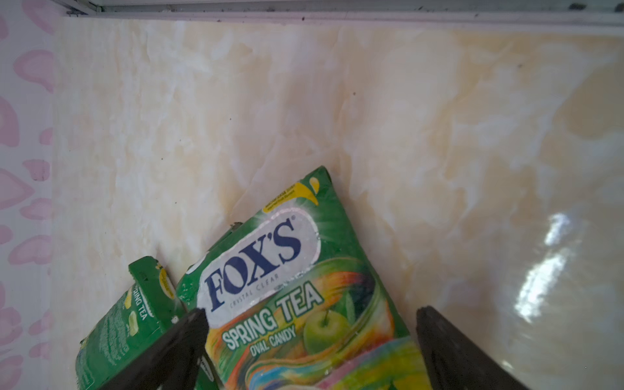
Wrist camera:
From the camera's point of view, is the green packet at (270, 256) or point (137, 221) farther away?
point (137, 221)
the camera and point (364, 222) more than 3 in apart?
Yep.
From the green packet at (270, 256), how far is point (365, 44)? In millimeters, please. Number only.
118
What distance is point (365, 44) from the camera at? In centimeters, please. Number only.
11.5
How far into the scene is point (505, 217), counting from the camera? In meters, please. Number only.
0.091
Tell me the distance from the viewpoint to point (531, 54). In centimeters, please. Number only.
8.5
